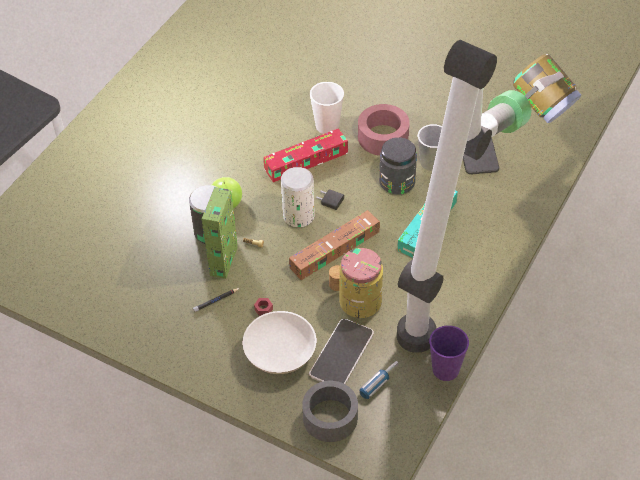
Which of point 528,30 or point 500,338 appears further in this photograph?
point 500,338

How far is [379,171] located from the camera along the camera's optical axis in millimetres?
2505

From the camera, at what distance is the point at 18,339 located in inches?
129.81

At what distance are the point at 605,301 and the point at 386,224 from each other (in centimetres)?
113.3

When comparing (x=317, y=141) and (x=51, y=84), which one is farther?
(x=51, y=84)

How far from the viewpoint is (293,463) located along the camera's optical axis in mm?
3036

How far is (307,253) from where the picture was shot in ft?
7.769

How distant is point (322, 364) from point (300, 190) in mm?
365

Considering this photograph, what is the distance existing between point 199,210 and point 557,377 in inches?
50.97

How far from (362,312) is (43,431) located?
1.215m

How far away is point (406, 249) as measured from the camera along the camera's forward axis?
7.850 ft

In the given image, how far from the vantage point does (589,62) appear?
2.762m

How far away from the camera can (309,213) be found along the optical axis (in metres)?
2.432

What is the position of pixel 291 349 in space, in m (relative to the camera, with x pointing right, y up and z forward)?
(-0.055, -0.211, 2.260)

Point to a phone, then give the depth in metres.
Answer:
(341, 352), 2.248 metres

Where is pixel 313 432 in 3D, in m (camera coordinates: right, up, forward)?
(-0.012, -0.350, 2.129)

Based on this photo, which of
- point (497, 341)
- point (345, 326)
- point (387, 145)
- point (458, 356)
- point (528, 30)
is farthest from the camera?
point (497, 341)

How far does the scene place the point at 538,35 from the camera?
9.269ft
